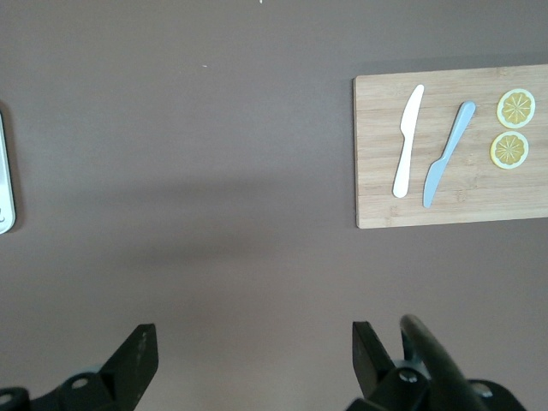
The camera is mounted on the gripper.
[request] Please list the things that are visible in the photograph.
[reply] A wooden board, two knives, two lemon slices, part of a white object and parts of a black gripper are visible.
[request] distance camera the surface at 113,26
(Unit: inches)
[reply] It's 19.5 inches away.
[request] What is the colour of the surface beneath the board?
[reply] It is grey.
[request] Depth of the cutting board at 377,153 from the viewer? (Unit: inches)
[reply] That's 20.2 inches.
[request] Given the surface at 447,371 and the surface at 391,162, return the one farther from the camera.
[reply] The surface at 391,162 is the more distant one.
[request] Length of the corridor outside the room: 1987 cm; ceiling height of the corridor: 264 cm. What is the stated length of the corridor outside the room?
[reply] The stated length of the corridor is 1987 cm.
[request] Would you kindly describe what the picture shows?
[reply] The picture shows a grey surface seen from above, with a wooden board holding two knives and two citrus slices, a partly visible white object at the left edge, and black gripper parts at the bottom.
